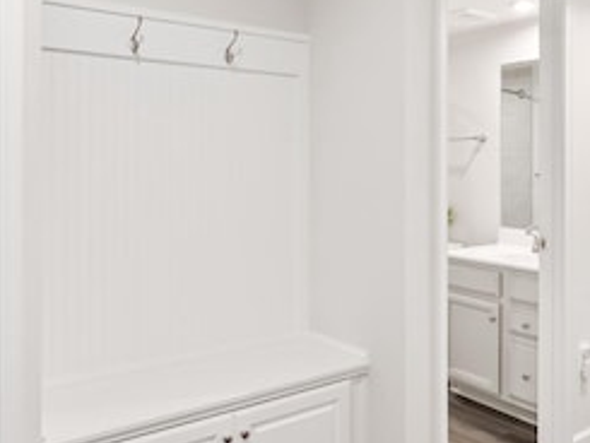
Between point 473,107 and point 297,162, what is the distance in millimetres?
1792

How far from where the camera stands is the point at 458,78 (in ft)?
13.3

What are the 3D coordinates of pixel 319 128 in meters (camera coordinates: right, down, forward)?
(0.12, -0.41, 2.67)

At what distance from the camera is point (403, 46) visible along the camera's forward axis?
2.18 metres

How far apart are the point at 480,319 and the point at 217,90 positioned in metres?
1.94

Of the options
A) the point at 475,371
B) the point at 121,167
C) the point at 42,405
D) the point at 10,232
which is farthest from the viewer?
the point at 475,371

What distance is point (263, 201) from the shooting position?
2648 millimetres

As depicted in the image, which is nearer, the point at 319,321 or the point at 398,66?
the point at 398,66

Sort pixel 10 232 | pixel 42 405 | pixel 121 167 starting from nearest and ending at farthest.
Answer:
pixel 10 232 → pixel 42 405 → pixel 121 167

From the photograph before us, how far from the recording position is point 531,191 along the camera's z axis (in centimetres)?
362

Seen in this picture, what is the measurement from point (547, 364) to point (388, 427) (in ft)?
3.12

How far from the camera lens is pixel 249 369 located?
7.78 feet

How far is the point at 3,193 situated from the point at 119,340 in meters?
0.91

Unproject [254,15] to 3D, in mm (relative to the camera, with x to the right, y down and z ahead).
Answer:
(-153, -873, 2591)

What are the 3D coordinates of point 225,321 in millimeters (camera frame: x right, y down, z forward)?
(-253, 388, 2582)

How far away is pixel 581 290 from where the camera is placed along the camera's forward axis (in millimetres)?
2826

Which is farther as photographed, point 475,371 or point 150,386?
point 475,371

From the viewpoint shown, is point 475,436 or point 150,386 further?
point 475,436

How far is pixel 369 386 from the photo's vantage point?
2450 mm

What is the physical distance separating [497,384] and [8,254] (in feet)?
8.47

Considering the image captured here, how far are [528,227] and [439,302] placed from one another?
63.0 inches

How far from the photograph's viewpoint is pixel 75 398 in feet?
7.09

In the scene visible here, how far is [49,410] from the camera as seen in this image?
6.78 ft
